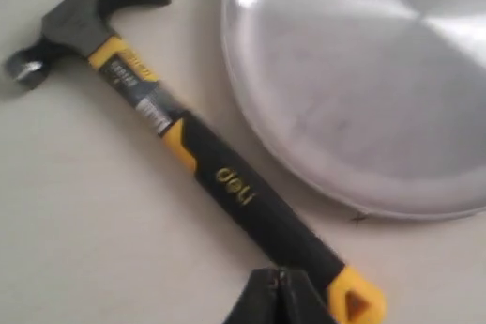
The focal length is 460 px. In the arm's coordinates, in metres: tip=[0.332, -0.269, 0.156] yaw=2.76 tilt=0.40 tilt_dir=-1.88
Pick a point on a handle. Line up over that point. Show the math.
Handle: at (213, 168)
Going straight down, the gripper lands at: (286, 246)
Error right in the picture ≈ -0.044 m
Error up in the picture ≈ 0.044 m
Picture right, in the arm's axes = (cos(yaw), sin(yaw)) = (cos(2.76), sin(2.76)) = (-0.928, 0.372)
Picture up, in the arm's axes = (-sin(yaw), cos(yaw)) = (-0.372, -0.928)
Move = error right · picture right + error up · picture up = -0.044 · (-0.928, 0.372) + 0.044 · (-0.372, -0.928) = (0.024, -0.057) m
Goal = tip + move = (0.332, -0.269) + (0.024, -0.057) = (0.356, -0.326) m
Length of the move = √(0.024² + (-0.057)²) = 0.062 m
Lined up before the move (within 0.02 m)? 0.062 ≥ 0.02, so no
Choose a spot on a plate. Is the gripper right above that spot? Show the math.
Plate: at (400, 88)
Going straight down, the gripper lands at: (286, 246)
Error right in the picture ≈ 0.072 m
Error up in the picture ≈ 0.098 m
Picture right, in the arm's axes = (cos(yaw), sin(yaw)) = (cos(2.76), sin(2.76)) = (-0.928, 0.372)
Picture up, in the arm's axes = (-sin(yaw), cos(yaw)) = (-0.372, -0.928)
Move = error right · picture right + error up · picture up = 0.072 · (-0.928, 0.372) + 0.098 · (-0.372, -0.928) = (-0.103, -0.064) m
Goal = tip + move = (0.332, -0.269) + (-0.103, -0.064) = (0.229, -0.333) m
Length of the move = √((-0.103)² + (-0.064)²) = 0.121 m
Lined up (within 0.02 m)? 0.121 ≥ 0.02, so no
